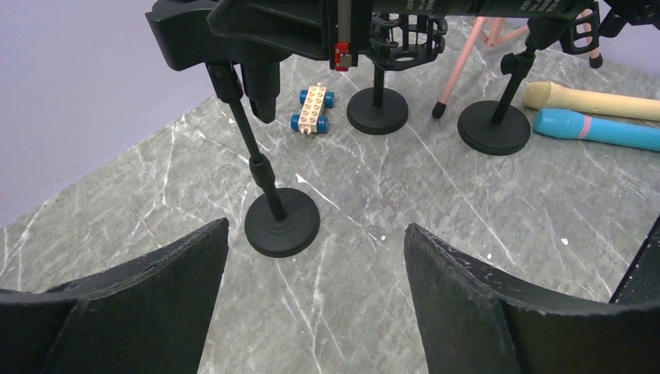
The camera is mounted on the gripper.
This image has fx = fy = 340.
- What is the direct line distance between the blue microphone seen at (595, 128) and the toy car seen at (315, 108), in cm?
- Just about 44.6 cm.
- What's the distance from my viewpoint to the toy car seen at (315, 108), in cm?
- Close to 58.9 cm.
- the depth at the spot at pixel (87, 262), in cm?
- The camera is 48.8 cm from the spot at pixel (87, 262).
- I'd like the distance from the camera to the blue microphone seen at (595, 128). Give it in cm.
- I'd say 51.5 cm.
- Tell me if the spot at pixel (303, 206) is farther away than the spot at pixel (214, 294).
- yes
